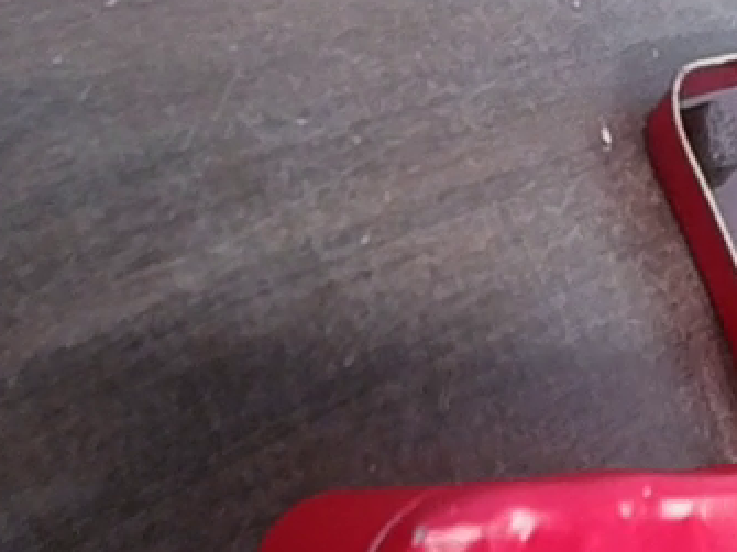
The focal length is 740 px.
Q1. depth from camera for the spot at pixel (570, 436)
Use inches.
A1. It's roughly 7.6 in from the lens.

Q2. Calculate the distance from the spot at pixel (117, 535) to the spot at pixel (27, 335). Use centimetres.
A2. I get 4.5 cm.

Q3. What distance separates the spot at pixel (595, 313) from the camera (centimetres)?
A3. Close to 21.0 cm.

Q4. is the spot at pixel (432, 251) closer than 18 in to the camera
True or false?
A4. True

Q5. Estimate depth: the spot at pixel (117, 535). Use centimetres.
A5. 13.6 cm from the camera.

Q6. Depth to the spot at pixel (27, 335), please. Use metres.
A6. Maybe 0.139 m.

